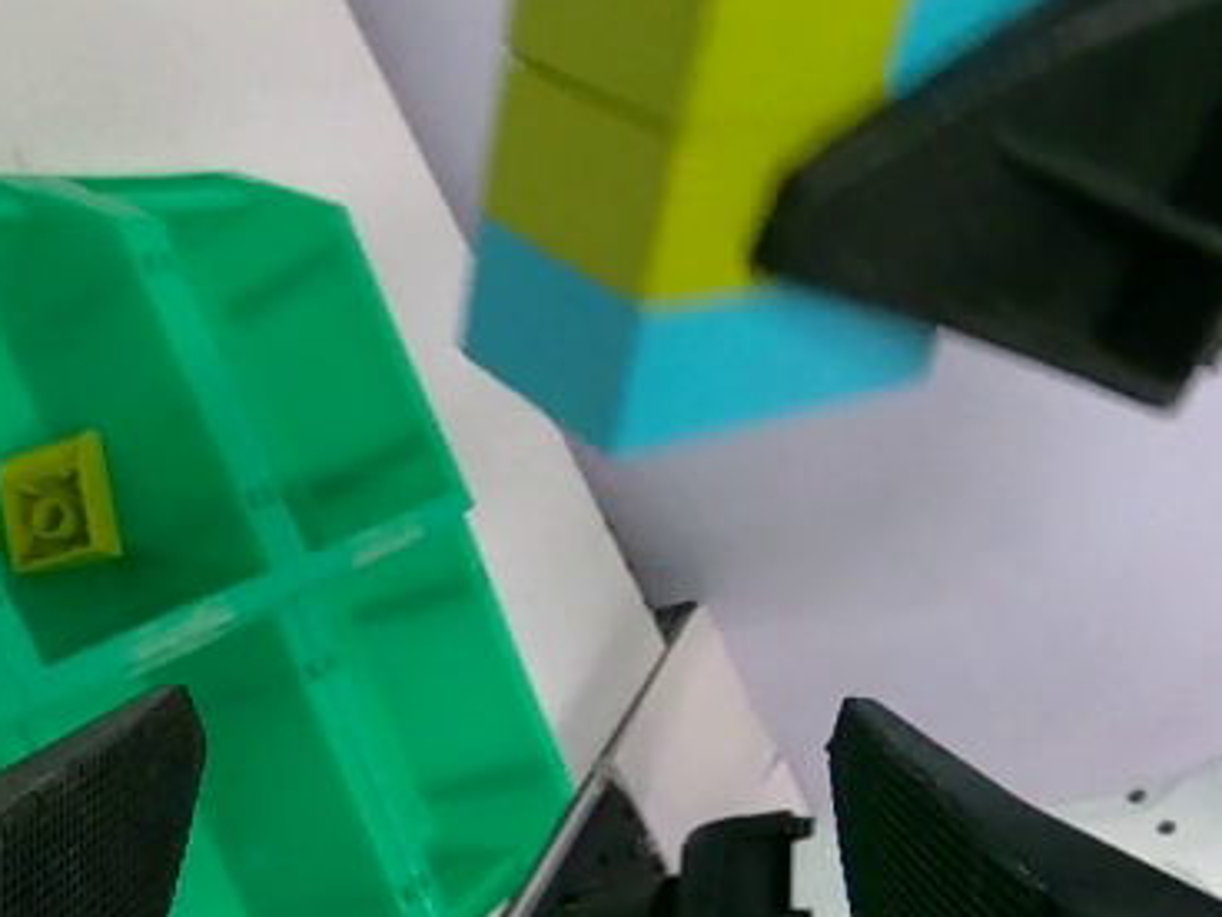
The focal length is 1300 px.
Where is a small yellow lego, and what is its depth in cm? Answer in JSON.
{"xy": [58, 500], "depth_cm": 45.2}
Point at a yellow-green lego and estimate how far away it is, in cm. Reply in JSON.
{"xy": [738, 1], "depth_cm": 12.8}
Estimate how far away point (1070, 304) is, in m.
0.183
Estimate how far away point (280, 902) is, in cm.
49.6
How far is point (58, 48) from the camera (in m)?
0.548
